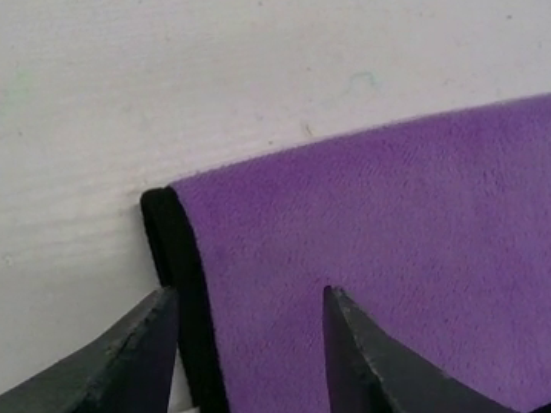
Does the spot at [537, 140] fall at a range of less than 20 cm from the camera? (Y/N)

N

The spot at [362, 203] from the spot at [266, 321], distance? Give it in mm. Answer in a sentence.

Going straight from the spot at [362, 203] to the spot at [266, 321] covers 60 mm.

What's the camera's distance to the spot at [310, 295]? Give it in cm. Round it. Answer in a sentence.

Relative to the camera, the spot at [310, 295] sits at a depth of 22 cm.

